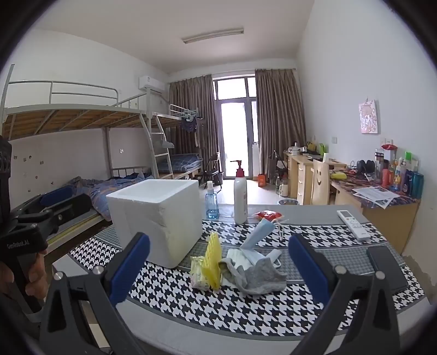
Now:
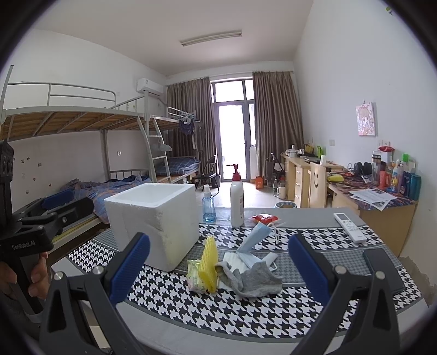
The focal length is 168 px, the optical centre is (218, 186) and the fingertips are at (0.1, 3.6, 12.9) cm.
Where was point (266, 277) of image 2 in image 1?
[270, 274]
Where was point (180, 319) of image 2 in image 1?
[183, 316]
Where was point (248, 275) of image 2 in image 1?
[252, 272]
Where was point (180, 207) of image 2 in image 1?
[183, 203]
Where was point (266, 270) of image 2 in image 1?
[270, 267]
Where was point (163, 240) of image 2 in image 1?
[166, 236]
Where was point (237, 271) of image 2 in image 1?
[241, 267]
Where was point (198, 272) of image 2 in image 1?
[202, 269]
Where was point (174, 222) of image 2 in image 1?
[177, 218]
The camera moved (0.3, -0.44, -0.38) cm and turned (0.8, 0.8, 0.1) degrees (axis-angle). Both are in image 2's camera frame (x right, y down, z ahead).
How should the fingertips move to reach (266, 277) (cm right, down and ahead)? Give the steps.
Same point in image 1: (270, 274)
Lens distortion: too large to triangulate
Depth by eye ≈ 26.7 cm
Right of the camera ≈ 8.7 cm
Down from the camera ≈ 16.9 cm
Offset = (right, down, depth) - fingertips = (8.7, 16.9, 26.7) - (0.1, 3.6, 12.9) = (8.6, 13.3, 13.8) cm
Would the fingertips close on that exact spot? no
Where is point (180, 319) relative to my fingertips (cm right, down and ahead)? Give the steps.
Same point in image 1: (183, 316)
Lens distortion: too large to triangulate
Depth by eye ≈ 20.9 cm
Right of the camera ≈ -6.4 cm
Down from the camera ≈ 22.3 cm
Offset = (right, down, depth) - fingertips = (-6.4, 22.3, 20.9) - (0.1, 3.6, 12.9) = (-6.5, 18.7, 8.0) cm
Would the fingertips close on that exact spot? no
